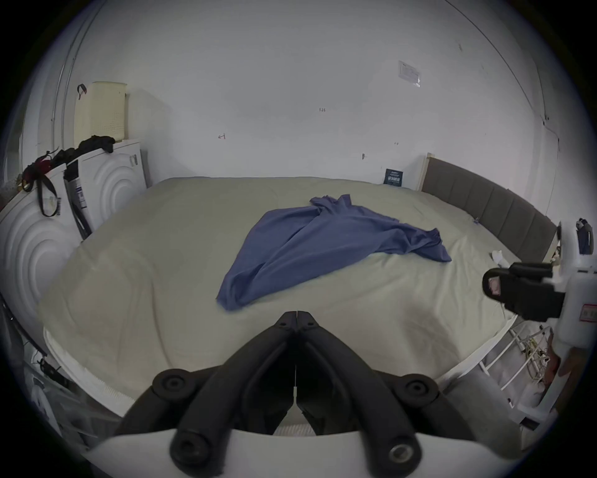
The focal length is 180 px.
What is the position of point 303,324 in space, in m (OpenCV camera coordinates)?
(0.003, 0.047, 0.091)

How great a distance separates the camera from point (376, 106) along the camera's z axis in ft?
3.038

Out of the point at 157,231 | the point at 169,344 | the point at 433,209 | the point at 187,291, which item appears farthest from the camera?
the point at 433,209

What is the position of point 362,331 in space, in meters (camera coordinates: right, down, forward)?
(0.102, 0.148, 0.248)

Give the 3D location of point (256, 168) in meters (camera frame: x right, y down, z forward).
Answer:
(-0.283, -0.476, 1.091)

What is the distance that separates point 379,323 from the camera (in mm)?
260

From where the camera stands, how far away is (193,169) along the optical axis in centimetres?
102.1

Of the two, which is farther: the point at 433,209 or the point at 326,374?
the point at 433,209

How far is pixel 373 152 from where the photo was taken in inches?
43.98

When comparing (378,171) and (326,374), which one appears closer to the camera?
(326,374)

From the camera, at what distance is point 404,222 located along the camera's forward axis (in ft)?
2.014

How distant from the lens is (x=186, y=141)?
90.9 cm

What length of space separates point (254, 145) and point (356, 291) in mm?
1062

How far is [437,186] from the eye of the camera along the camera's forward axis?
1025 millimetres

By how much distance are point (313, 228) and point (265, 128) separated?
87.3 cm

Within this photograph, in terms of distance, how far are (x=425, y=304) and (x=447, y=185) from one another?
1.145 meters

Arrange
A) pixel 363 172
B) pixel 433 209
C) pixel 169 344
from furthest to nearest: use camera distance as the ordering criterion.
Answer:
1. pixel 363 172
2. pixel 433 209
3. pixel 169 344

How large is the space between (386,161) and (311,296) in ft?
4.217

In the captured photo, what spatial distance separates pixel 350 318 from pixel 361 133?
1.212 meters

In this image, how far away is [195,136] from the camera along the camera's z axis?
2.978 feet

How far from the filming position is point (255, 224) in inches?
20.06

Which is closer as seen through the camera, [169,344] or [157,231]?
[169,344]

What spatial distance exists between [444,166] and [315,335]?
4.846 feet
